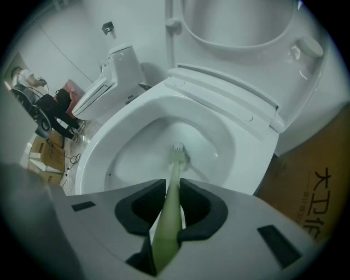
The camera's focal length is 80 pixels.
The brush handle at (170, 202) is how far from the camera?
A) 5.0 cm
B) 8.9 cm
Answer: B
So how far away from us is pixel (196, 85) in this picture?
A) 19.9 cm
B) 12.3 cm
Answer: A
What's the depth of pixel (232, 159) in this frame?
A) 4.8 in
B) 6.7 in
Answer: A
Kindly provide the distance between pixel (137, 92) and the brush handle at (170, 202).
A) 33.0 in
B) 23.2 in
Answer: A
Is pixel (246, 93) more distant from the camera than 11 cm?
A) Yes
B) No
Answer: A
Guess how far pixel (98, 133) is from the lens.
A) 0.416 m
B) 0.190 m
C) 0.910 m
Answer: B
